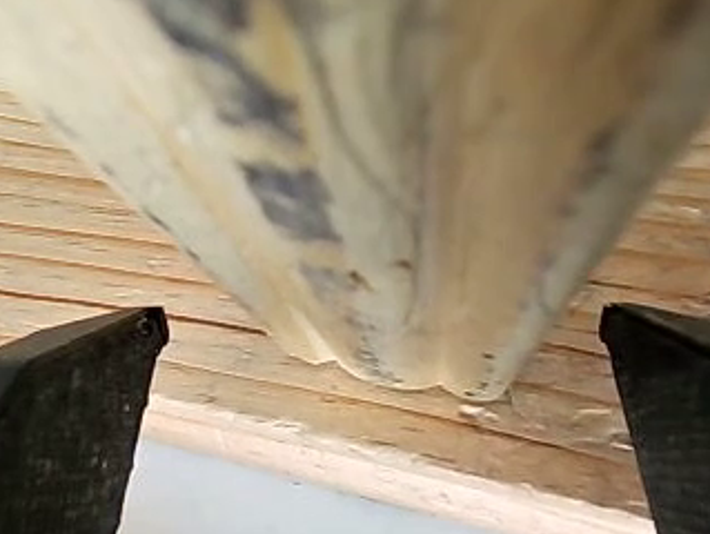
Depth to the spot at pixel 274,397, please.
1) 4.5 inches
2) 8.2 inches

1

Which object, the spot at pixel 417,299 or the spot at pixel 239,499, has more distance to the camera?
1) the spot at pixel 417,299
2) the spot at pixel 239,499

2

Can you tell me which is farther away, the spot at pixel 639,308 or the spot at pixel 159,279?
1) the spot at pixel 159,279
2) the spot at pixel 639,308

1

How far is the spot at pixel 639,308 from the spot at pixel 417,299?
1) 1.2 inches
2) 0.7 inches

1

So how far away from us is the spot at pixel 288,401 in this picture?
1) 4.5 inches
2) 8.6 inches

1

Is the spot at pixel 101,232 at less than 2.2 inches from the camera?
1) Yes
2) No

2

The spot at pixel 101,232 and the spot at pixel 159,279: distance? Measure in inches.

0.8 inches.

